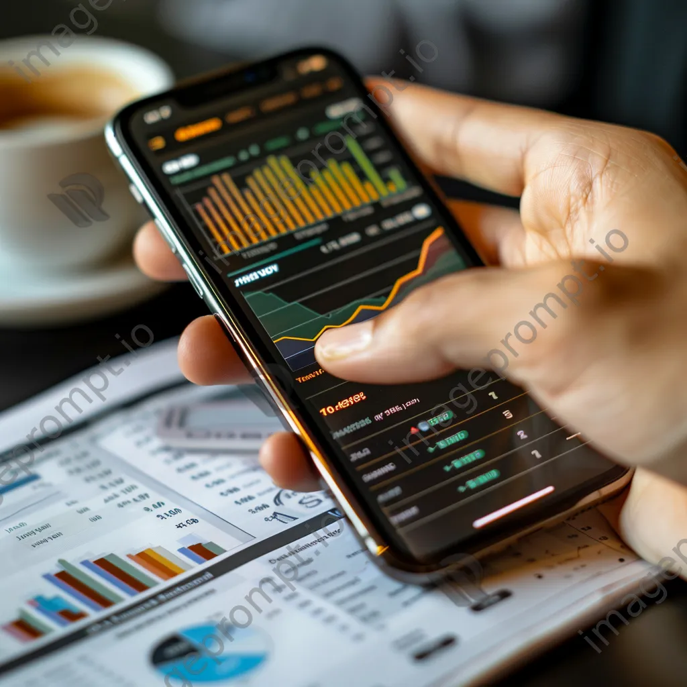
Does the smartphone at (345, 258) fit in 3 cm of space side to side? no
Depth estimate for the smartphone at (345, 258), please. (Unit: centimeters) approx. 28.8 cm
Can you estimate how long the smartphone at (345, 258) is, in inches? approx. 5.2 in
